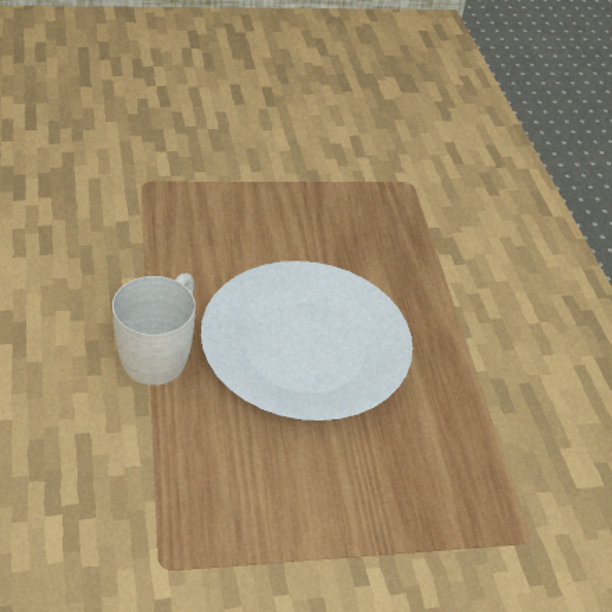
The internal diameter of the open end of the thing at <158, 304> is 2.7 inches.
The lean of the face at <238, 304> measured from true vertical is 68°.
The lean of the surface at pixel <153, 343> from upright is 1°.
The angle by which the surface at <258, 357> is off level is 0°.
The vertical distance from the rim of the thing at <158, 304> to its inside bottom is 2.9 inches.
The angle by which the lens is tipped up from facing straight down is 44°.
